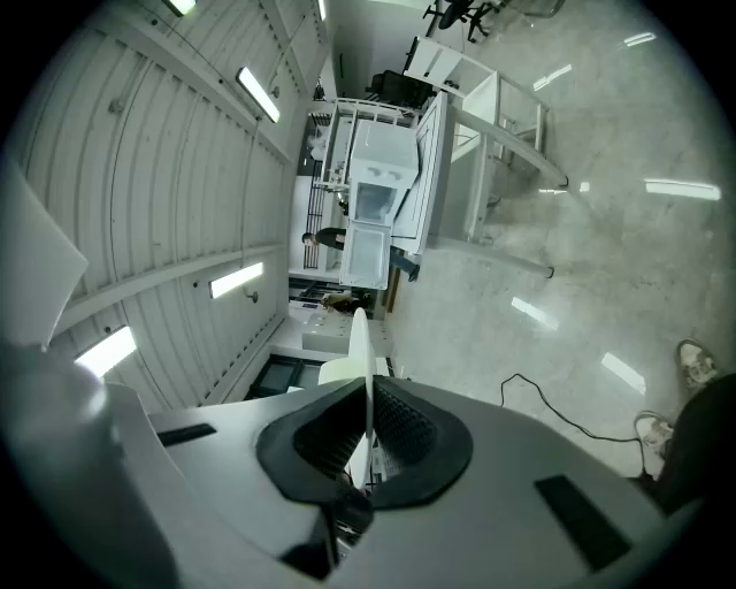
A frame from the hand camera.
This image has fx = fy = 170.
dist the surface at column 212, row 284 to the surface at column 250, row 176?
198 cm
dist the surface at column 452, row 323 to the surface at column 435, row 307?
40 cm
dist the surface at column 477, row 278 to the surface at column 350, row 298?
376 cm
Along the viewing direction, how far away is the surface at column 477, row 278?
126 cm
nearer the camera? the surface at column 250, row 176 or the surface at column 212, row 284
The surface at column 212, row 284
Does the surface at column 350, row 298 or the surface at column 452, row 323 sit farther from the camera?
The surface at column 350, row 298
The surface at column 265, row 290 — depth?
351 cm
